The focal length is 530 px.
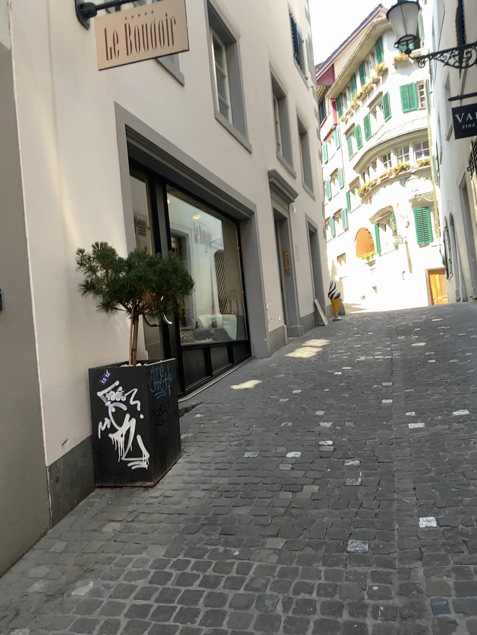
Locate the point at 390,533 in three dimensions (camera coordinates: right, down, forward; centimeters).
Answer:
(69, 100, 244)

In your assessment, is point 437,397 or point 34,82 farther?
point 437,397

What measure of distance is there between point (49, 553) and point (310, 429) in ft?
6.92

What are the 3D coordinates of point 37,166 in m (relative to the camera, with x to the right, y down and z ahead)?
(-1.18, -0.88, 3.11)

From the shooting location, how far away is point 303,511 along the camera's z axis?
275cm

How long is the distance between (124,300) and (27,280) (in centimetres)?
72

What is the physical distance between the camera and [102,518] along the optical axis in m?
2.94

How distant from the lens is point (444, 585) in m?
2.01

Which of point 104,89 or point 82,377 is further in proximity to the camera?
point 104,89

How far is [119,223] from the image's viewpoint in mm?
4059

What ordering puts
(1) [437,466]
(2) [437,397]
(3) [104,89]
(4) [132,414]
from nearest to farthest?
(1) [437,466] < (4) [132,414] < (3) [104,89] < (2) [437,397]

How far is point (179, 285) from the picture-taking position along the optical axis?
352 centimetres

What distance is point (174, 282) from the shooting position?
3.50 meters

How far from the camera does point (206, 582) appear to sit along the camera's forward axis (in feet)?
7.21

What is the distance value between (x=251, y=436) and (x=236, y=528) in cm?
143

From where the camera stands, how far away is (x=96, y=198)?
152 inches

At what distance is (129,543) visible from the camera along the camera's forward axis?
2.61 metres

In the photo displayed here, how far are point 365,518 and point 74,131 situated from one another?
9.99 feet

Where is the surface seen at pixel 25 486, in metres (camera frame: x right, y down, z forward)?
(-1.09, 0.87, 2.70)

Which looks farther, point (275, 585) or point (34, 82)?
point (34, 82)

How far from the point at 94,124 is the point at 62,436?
2.28m

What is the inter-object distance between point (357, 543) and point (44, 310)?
207 centimetres

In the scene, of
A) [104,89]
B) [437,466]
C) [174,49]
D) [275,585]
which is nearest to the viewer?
[275,585]
